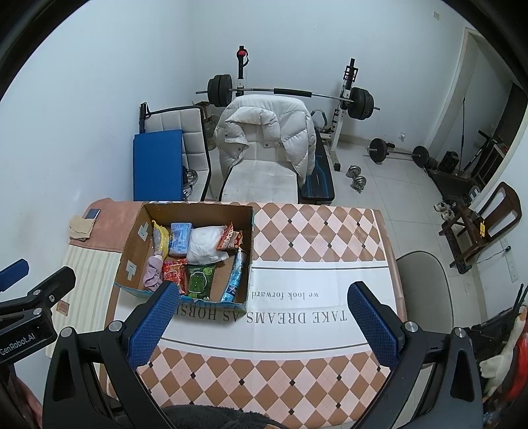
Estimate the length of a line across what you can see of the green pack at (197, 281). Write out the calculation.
True span ≈ 5.8 cm
Edges: (188, 281), (212, 281)
Apparent span = 212 − 188 = 24 px
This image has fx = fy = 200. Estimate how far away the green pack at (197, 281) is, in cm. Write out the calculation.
Depth = focal length × true span ÷ apparent span = 200 × 5.8 ÷ 24 = 48.3 cm
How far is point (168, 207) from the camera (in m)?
0.54
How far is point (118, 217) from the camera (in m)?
0.63
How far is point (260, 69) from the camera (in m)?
1.56
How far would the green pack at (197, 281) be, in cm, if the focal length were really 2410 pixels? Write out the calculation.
Depth = focal length × true span ÷ apparent span = 2410 × 5.8 ÷ 24 = 582.4 cm
